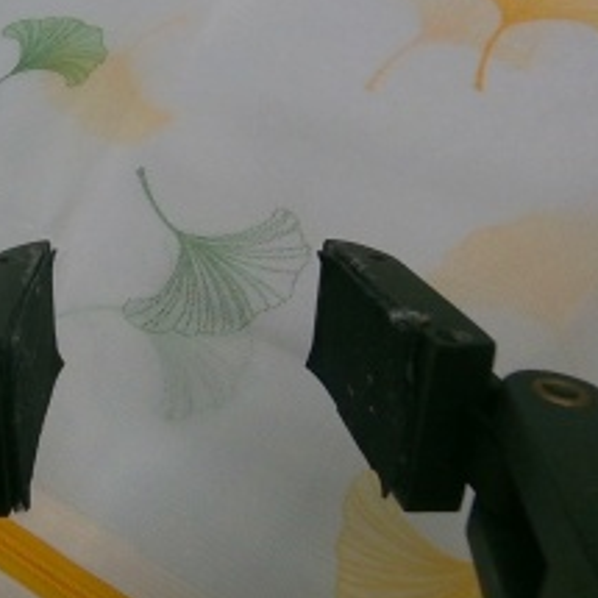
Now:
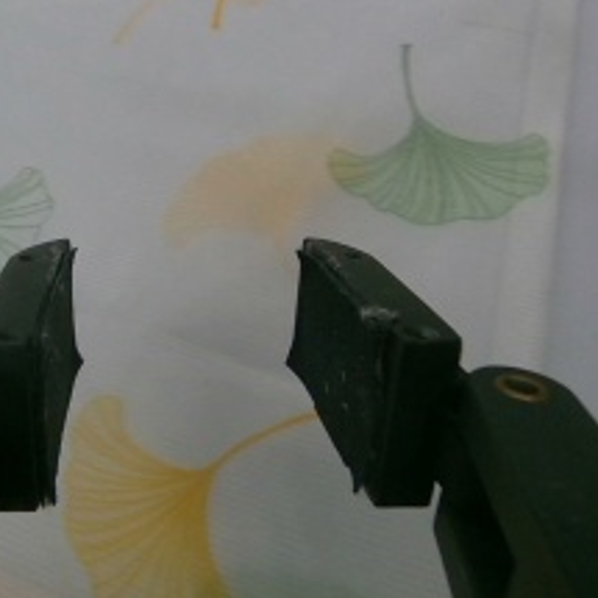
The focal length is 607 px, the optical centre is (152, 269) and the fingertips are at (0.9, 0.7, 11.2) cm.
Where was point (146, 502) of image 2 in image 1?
[426, 587]
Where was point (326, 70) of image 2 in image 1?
out of view
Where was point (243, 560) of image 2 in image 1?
out of view
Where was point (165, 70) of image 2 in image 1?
[424, 127]
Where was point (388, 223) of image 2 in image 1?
out of view
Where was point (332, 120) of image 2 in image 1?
out of view
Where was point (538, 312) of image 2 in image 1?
out of view
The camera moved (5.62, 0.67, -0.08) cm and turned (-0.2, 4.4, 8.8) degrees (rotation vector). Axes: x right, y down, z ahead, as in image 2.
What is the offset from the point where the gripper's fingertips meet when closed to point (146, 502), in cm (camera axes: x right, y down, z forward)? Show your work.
Match in image 1: (426, 587)
Lens distortion: small
Corrected for the turn = (426, 587) rotated by (0.2, -4.4, -8.8) degrees = (414, 533)
Shift in x = 414 - 146 = 268 px
Pixels from centre = 414 - 152 = 262 px
Depth = (focal length · move right - pixels from centre · move ahead) / shift = (607 · 5.62 - 262 · (-0.08)) / 268 = (3411.34 - (-20.96)) / 268 = 3432.3 / 268 = 12.8 cm
Right of the camera = (x - centre x) · depth / focal length = (146 - 152) · 12.8 / 607 = -0.1 cm
Down from the camera = (y - centre y) · depth / focal length = (502 - 269) · 12.8 / 607 = 4.9 cm
Offset = (right, down, depth) - fingertips = (-0.1, 4.9, 12.8) - (0.9, 0.7, 11.2) = (-1.0, 4.2, 1.6) cm
Between the fingers? no
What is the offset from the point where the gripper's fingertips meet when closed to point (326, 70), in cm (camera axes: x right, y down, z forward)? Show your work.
Match in image 1: out of view, so can't triangulate
Depth by eye ≈ 17.4 cm
Right of the camera = (x - centre x) · depth / focal length = (326 - 152) · 17.4 / 607 = 5.0 cm
Down from the camera = (y - centre y) · depth / focal length = (70 - 269) · 17.4 / 607 = -5.7 cm
Offset = (right, down, depth) - fingertips = (5.0, -5.7, 17.4) - (0.9, 0.7, 11.2) = (4.1, -6.4, 6.2) cm
Between the fingers? no
